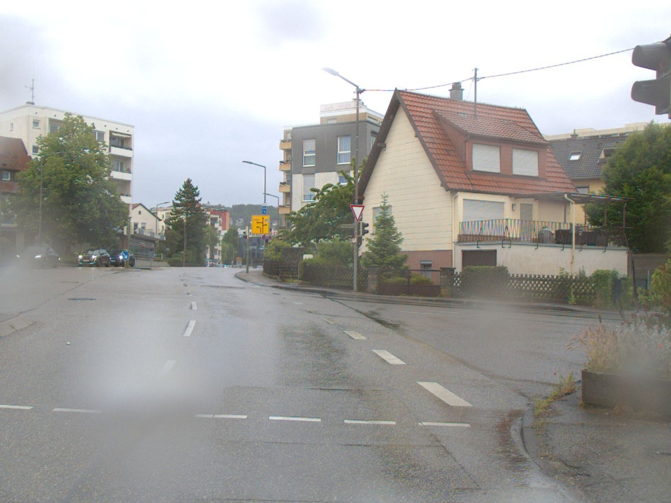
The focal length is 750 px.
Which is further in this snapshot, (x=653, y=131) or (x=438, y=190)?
(x=653, y=131)

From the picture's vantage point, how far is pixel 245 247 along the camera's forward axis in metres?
62.3

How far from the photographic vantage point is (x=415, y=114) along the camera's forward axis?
115ft

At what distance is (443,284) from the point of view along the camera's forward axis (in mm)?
29107

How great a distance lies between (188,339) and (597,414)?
7.87 m

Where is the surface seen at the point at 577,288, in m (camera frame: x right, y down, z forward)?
(8.32, 1.22, 25.97)

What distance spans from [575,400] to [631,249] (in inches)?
1449

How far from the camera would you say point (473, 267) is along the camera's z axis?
2925 cm

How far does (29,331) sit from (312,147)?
52.7 meters

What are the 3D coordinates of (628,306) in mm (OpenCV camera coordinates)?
(3112, 556, 8034)

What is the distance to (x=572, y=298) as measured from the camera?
25.9m

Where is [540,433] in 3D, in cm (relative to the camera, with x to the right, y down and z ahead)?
(181, 153, 665)

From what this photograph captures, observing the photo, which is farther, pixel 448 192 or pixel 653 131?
pixel 653 131

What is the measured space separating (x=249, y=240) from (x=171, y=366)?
135 feet

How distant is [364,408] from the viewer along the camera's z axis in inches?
300

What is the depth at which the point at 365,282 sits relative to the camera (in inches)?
1260

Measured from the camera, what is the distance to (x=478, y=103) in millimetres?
38399

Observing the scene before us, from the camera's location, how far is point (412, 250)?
35.4 meters

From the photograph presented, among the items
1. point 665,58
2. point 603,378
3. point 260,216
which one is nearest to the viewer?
point 665,58

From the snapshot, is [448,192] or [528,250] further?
[448,192]

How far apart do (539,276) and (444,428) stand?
25.3 m

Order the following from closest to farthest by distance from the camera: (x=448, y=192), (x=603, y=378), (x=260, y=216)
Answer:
(x=603, y=378)
(x=448, y=192)
(x=260, y=216)

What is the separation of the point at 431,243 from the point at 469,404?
26.3 meters
